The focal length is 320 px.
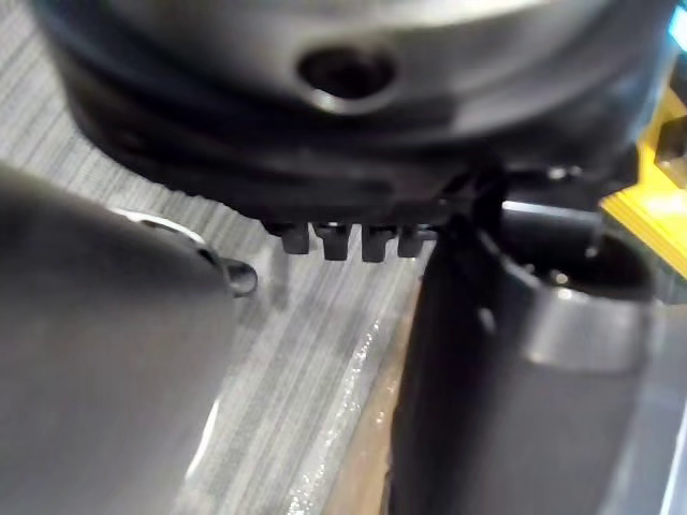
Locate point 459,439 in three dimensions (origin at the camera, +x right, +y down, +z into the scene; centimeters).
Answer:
(1.6, 2.6, 5.0)

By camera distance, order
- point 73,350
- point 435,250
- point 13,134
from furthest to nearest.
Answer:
point 13,134, point 73,350, point 435,250

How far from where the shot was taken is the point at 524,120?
0.148ft

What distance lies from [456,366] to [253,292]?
22.48 inches

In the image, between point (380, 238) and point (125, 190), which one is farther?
point (125, 190)

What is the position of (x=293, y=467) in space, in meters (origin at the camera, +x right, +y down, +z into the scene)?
(-0.126, 0.375, 0.630)

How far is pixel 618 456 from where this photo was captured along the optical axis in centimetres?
4.6

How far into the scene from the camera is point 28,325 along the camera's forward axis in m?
0.072

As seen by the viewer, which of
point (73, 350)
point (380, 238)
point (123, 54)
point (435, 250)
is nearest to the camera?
point (123, 54)

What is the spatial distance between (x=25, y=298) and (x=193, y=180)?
0.172 feet

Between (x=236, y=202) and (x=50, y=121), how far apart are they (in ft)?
2.323

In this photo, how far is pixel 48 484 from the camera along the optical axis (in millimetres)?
82

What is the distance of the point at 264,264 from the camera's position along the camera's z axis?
599mm

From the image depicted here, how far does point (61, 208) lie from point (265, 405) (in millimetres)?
592

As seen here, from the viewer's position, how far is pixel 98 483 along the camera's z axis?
3.92 inches

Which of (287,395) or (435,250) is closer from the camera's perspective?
(435,250)

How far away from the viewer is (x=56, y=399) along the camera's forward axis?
0.082 meters

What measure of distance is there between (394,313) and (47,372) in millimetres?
628

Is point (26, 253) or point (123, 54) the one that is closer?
point (123, 54)

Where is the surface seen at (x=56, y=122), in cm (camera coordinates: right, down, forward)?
(-50.1, -25.4, 52.6)

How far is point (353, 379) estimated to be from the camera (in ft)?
2.172

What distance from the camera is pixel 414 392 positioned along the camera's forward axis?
60mm

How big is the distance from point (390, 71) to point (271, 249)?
0.585m
